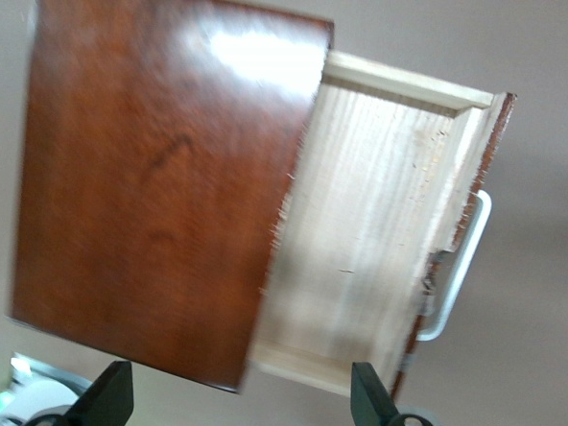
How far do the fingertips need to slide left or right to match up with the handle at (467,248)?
21.0 cm right
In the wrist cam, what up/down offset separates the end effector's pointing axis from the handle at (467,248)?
3.0 cm up
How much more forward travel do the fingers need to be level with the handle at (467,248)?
Roughly 20.8 cm
